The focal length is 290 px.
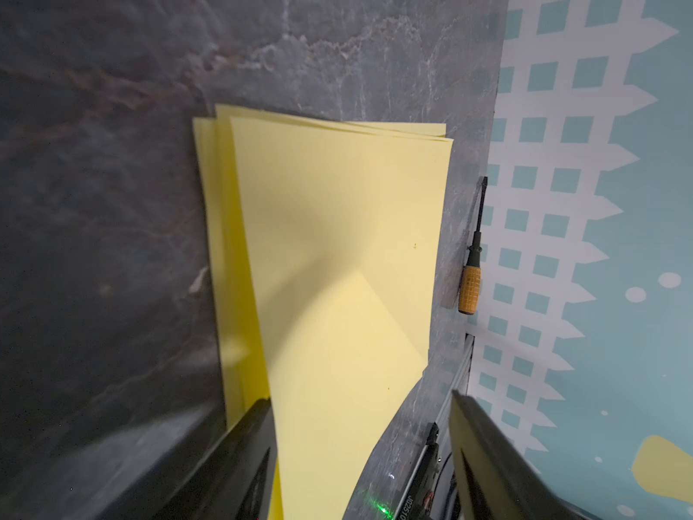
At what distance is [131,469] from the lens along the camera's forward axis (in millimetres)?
75

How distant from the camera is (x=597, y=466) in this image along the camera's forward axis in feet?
1.563

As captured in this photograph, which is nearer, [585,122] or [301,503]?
[301,503]

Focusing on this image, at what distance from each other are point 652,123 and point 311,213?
44.2 cm

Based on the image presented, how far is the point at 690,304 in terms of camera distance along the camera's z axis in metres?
0.344

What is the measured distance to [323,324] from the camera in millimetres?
129

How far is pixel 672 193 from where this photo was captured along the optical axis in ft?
1.057

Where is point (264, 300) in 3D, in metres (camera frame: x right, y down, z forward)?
(-0.027, 0.013, 0.098)

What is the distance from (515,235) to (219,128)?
46.9 cm

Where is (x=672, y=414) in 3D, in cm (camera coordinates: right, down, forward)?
(45.9, 20.3, 39.1)

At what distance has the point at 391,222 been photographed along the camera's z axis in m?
0.162

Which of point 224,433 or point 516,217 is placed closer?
point 224,433

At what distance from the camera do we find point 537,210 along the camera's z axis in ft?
1.344

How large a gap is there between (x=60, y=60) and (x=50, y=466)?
7.1 centimetres

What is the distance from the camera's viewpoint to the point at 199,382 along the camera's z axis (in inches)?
3.33

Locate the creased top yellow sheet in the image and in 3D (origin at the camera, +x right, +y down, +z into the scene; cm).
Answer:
[335, 224], at (-0.4, -1.4, 12.1)

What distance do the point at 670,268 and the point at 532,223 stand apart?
0.160 m
